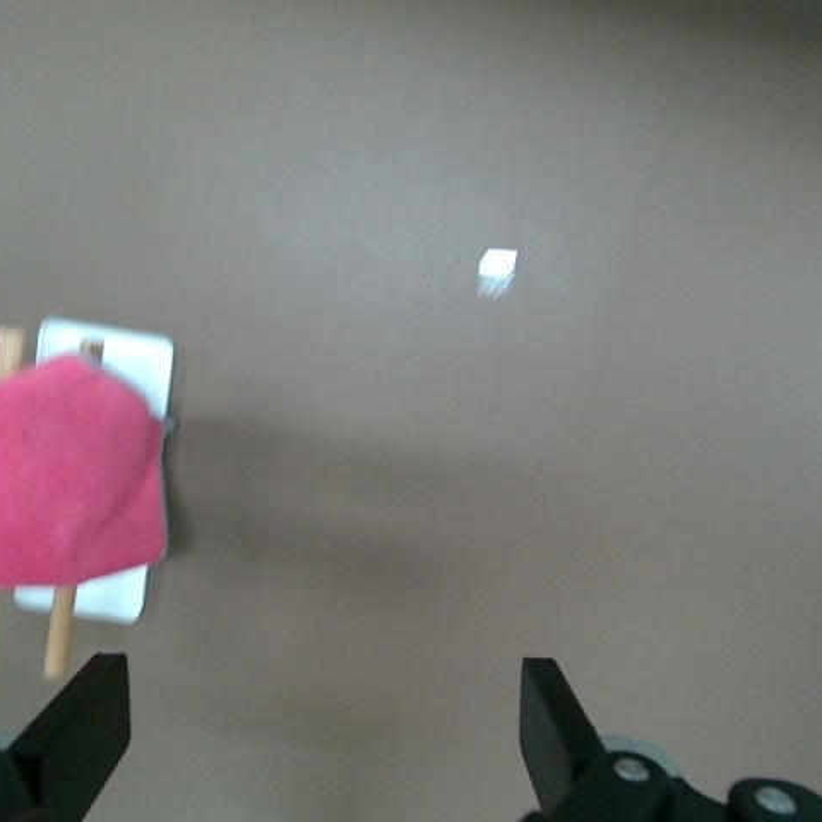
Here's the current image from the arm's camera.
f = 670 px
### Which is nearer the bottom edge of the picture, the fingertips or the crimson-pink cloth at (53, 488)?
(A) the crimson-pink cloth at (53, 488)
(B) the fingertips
B

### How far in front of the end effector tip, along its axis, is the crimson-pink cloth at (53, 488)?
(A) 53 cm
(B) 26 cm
B

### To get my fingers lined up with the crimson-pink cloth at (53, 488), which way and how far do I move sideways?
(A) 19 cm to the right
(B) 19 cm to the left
B

